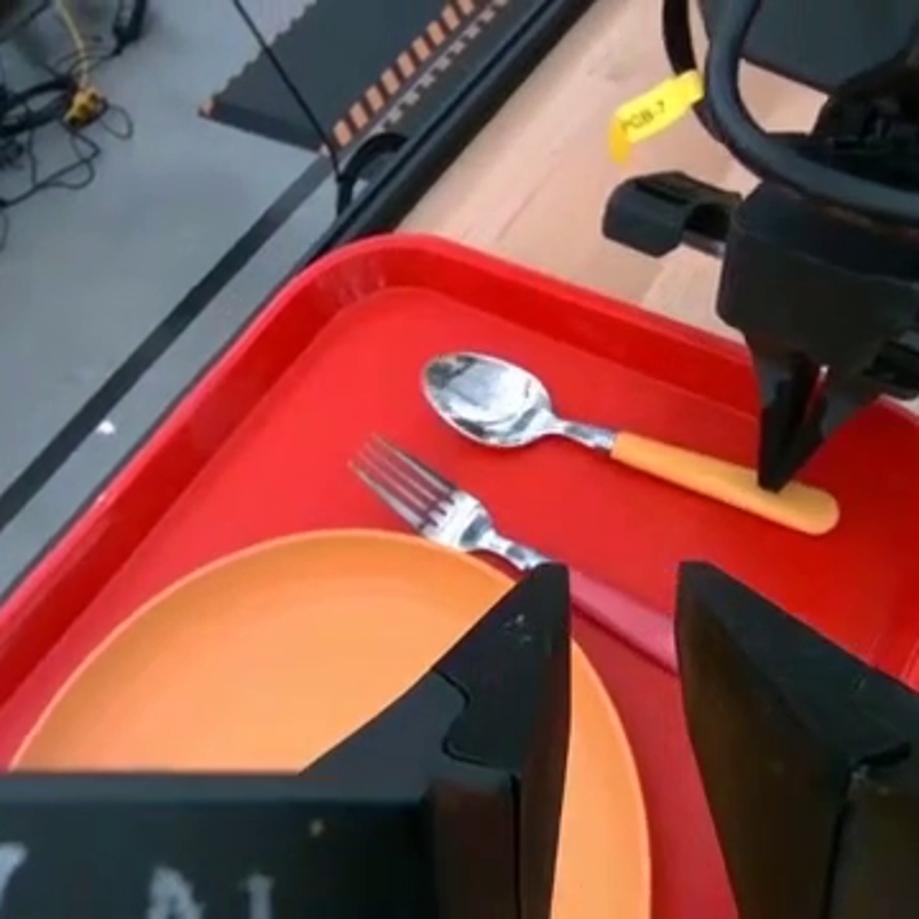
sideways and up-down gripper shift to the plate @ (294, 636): 12 cm left / 13 cm down.
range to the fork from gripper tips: 27 cm.
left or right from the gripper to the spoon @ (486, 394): Left.
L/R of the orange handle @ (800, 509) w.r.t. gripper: Right.
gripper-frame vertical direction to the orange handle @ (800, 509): Down.
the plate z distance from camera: 35 cm.
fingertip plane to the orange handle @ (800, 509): 22 cm.
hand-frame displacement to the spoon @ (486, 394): 4 cm left / 5 cm down / 28 cm forward.
